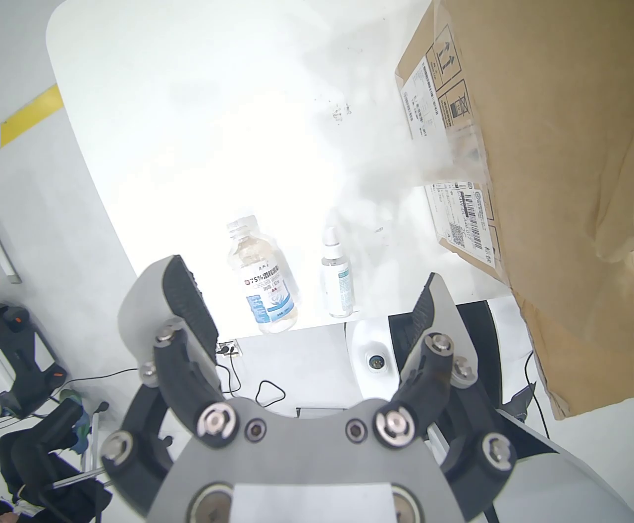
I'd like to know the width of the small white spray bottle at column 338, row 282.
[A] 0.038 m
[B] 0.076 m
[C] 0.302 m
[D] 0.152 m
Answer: A
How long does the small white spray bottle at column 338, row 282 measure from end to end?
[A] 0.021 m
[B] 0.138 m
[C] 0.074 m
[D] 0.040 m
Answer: B
